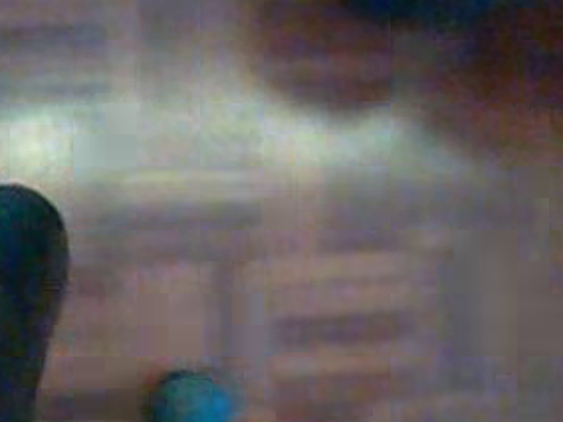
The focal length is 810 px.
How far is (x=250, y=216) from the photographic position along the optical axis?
2.178ft

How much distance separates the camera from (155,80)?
0.661 m

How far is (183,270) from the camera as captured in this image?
2.132 ft

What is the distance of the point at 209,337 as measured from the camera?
0.649 m

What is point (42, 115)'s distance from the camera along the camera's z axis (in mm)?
641

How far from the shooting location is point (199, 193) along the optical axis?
65.8cm

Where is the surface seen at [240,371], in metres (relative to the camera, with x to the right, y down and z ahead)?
(-0.033, 0.130, 0.651)

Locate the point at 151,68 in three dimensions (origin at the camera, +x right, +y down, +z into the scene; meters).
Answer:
(-0.107, -0.117, 0.662)

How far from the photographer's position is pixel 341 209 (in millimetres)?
678

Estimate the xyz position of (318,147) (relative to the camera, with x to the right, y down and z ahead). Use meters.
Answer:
(0.031, -0.053, 0.680)

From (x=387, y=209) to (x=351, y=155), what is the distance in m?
0.054

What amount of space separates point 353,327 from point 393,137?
16.5cm

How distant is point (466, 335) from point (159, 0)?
383 mm

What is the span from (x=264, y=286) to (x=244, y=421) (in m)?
0.109

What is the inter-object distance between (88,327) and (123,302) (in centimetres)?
3.4

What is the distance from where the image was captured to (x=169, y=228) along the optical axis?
2.137 ft

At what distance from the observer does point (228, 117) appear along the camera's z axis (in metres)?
0.669
